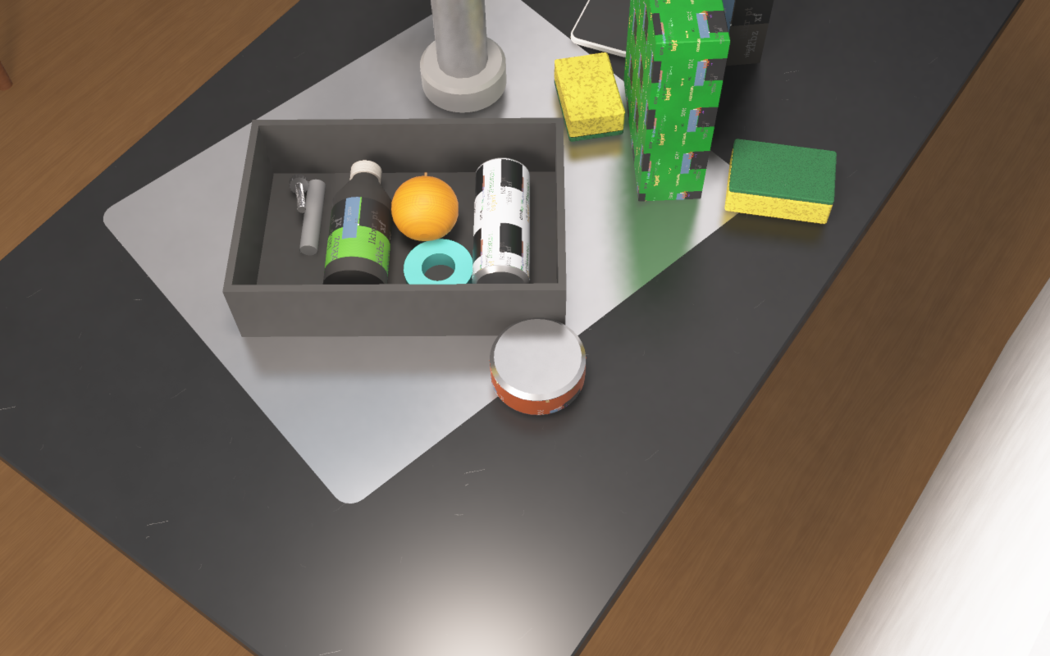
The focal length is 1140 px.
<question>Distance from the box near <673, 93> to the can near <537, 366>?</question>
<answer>A straight line from the can near <537, 366> to the box near <673, 93> would be 0.269 m long.</answer>
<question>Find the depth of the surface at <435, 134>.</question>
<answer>The distance between the lens and the surface at <435, 134> is 1.108 m.</answer>
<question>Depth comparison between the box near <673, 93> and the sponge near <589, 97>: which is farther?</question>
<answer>Comparing the sponge near <589, 97> and the box near <673, 93>, the more distant object is the sponge.</answer>
